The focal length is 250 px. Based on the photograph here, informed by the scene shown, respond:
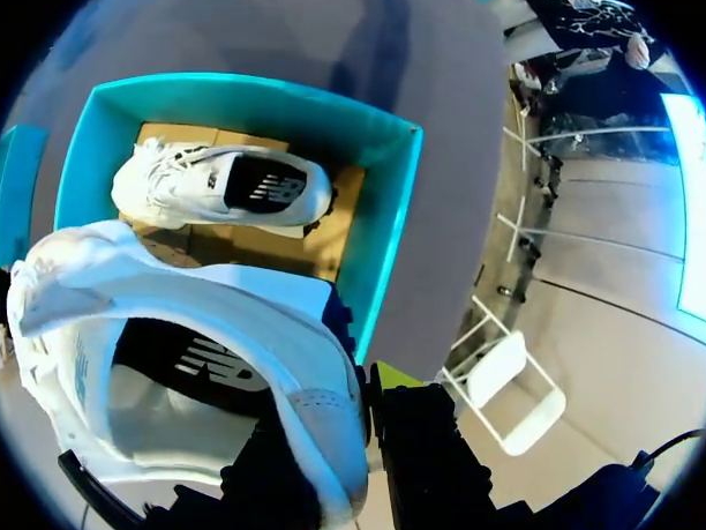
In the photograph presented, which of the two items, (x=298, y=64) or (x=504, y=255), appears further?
(x=504, y=255)

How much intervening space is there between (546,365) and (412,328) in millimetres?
1233

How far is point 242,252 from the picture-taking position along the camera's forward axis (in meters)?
0.293

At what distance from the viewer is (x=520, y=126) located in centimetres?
121.9

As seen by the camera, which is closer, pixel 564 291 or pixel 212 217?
pixel 212 217

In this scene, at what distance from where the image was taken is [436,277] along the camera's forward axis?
0.372m

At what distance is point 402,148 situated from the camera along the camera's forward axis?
20.3 cm

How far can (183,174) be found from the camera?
175mm

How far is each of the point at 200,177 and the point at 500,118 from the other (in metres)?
0.506

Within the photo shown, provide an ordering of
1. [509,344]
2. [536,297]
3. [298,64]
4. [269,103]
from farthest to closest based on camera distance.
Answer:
1. [536,297]
2. [509,344]
3. [298,64]
4. [269,103]

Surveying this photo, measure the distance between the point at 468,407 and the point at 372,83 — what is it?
189.2 cm

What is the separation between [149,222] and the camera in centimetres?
21.5

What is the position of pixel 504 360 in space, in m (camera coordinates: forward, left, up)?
(0.970, -0.749, -0.471)

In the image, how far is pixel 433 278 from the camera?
1.217ft

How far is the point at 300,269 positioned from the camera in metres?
0.314

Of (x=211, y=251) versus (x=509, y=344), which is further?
(x=509, y=344)

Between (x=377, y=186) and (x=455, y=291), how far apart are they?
23.8 cm

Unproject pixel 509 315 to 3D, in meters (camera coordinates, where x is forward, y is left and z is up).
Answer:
(1.440, -1.100, -0.354)

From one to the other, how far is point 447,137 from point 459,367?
1515 mm

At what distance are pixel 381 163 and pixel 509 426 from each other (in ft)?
5.142

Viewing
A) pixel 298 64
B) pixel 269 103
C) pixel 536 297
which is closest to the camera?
pixel 269 103

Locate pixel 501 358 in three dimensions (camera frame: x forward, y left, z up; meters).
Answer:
(0.960, -0.715, -0.450)

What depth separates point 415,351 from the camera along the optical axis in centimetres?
39.0
